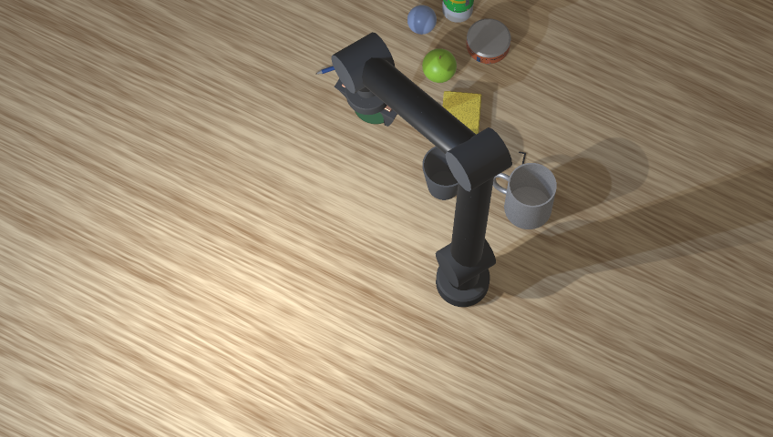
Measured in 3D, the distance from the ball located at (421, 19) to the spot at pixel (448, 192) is 0.37 m.
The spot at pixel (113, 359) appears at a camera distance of 4.24 m.
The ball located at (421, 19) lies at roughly 4.47 m from the camera.
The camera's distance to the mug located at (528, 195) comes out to 4.38 m.
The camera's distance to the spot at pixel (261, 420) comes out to 4.20 m.
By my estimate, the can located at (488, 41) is 4.48 m from the camera.
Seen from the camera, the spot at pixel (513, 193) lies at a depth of 4.39 m.
